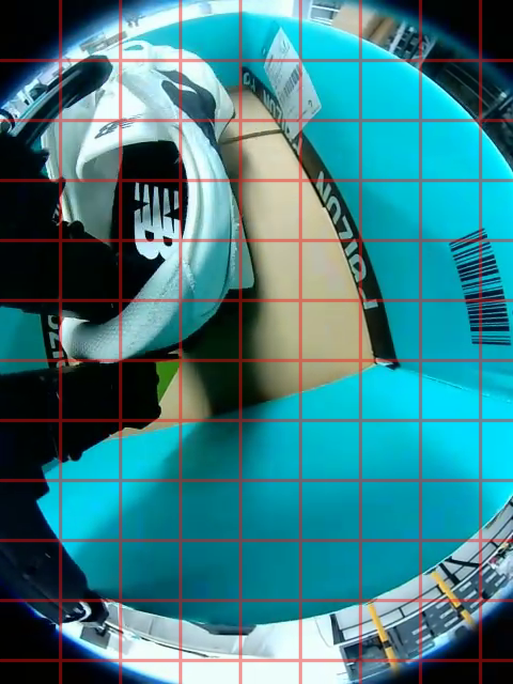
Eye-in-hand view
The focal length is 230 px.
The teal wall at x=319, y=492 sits 5.7 cm from the camera.
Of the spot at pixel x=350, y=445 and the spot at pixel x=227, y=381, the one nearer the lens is the spot at pixel x=350, y=445.
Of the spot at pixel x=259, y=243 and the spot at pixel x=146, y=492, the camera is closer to the spot at pixel x=146, y=492.
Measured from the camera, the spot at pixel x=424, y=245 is 7.5 cm away.
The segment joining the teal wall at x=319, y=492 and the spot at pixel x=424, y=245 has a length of 10.7 cm.
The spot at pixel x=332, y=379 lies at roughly 16.4 cm from the camera.
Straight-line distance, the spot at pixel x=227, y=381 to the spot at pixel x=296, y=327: 6.5 cm.
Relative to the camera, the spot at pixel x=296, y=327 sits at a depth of 16.4 cm.
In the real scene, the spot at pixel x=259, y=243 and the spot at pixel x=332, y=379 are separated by 11.9 cm, point to point.
